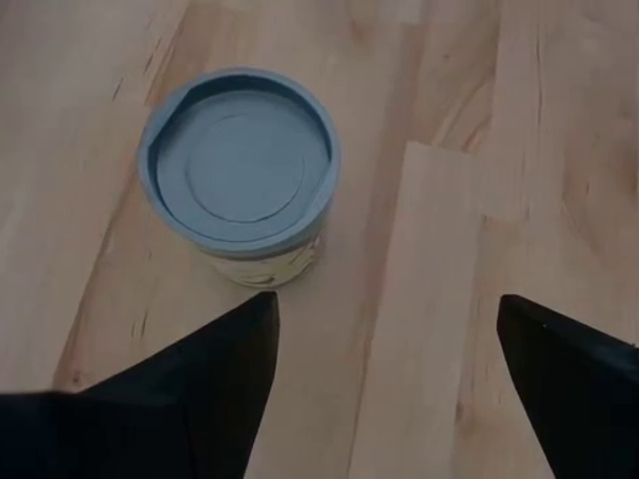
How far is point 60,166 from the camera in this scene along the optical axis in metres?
0.231

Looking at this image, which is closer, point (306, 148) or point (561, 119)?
point (306, 148)

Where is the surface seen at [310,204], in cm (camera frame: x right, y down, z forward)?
(-0.3, -1.2, 14.3)

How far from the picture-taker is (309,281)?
0.219 m

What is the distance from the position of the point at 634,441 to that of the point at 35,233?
0.248 meters

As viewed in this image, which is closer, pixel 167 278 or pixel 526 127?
pixel 167 278

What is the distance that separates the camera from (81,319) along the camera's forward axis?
0.211 m

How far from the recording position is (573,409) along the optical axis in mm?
74

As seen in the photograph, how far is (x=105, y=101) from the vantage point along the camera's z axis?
0.242 meters

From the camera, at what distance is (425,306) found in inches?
8.53

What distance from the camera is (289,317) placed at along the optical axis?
0.214 m

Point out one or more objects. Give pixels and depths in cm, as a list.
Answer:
- blue-grey-topped can (238, 168): 15.3 cm

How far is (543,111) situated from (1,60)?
1.003 feet

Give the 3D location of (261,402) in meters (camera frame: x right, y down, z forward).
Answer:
(-0.012, 0.035, 0.094)

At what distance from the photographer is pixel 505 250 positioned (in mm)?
226

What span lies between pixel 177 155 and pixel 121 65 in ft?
0.438

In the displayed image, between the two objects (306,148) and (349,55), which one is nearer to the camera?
(306,148)

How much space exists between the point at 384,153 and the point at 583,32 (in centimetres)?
16.4
